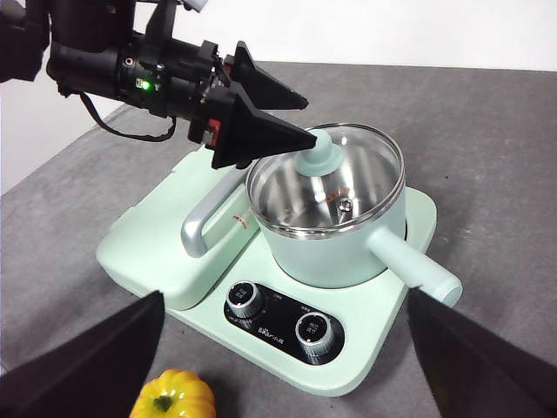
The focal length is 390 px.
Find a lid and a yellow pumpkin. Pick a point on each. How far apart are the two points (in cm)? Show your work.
Lid: pixel (345, 165), depth ≈ 37.7 cm
Yellow pumpkin: pixel (178, 395), depth ≈ 36.3 cm
Difference across the image ≈ 26.5 cm
Depth difference = 37.7 − 36.3 = 1.4 cm
Total distance = √(difference across the image² + depth difference²) = √(26.5² + 1.4²) = 26.5 cm
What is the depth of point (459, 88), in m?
0.668
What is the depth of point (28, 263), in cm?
63.0
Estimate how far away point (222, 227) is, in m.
0.439
